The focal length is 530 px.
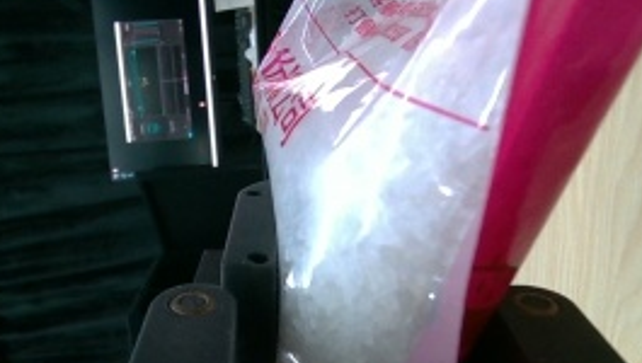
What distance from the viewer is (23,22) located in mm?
2034

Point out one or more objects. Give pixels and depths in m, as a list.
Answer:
- bag (383,214): 0.070 m

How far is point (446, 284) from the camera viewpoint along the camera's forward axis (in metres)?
0.06

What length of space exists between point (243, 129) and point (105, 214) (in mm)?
822

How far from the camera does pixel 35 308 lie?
221.8 cm

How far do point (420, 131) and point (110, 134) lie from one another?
1.85 meters

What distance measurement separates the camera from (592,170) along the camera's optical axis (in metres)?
0.28

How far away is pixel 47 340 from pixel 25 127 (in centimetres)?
93.9

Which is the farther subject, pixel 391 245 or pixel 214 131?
pixel 214 131

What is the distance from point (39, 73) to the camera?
207.1 cm

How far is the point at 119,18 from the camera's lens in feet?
5.60

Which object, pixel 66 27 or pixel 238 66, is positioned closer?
pixel 238 66

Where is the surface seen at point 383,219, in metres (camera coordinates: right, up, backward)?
(0.008, -0.005, -0.069)

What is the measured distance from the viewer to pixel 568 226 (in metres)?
0.31

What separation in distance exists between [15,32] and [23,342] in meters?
1.31

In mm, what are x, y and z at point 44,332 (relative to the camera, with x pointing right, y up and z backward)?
(-1229, -672, -2240)

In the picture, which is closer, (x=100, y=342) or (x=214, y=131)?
(x=214, y=131)

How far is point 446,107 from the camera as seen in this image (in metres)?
0.06
